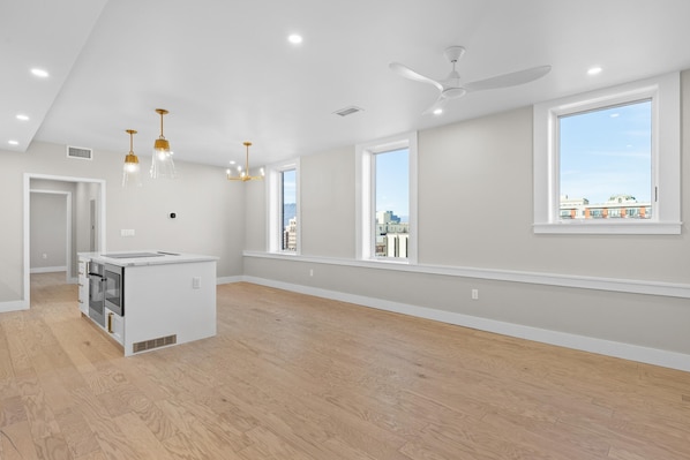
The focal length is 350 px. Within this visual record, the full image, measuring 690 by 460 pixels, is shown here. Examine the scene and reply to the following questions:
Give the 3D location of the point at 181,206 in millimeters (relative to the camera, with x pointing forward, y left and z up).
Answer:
(7243, 3386, 474)

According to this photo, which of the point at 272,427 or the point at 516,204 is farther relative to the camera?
the point at 516,204

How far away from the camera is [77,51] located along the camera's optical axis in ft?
8.25

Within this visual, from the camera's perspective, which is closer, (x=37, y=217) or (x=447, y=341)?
(x=447, y=341)

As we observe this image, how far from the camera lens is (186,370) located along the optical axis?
3.11 m

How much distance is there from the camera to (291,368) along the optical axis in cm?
316

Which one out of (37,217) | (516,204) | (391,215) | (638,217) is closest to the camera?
(638,217)

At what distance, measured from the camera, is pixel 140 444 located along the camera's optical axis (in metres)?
2.03

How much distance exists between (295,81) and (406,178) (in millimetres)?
2619

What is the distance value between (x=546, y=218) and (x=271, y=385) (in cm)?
338

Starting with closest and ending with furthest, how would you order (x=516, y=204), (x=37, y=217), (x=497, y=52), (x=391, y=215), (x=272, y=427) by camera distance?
(x=272, y=427) < (x=497, y=52) < (x=516, y=204) < (x=391, y=215) < (x=37, y=217)

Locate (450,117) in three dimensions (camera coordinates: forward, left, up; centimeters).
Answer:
(444, -135, 144)

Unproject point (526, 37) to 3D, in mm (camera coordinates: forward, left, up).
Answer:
(2597, -1359, 1439)

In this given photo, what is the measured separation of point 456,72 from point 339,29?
102cm

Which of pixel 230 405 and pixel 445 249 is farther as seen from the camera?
pixel 445 249

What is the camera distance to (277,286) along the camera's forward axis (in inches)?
287

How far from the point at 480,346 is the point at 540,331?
29.7 inches

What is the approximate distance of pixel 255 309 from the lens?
5.40 metres

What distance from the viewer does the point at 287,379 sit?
291 centimetres

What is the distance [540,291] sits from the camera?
390 centimetres

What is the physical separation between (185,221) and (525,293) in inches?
253

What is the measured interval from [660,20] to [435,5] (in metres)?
1.60

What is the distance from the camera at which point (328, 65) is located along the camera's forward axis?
307cm
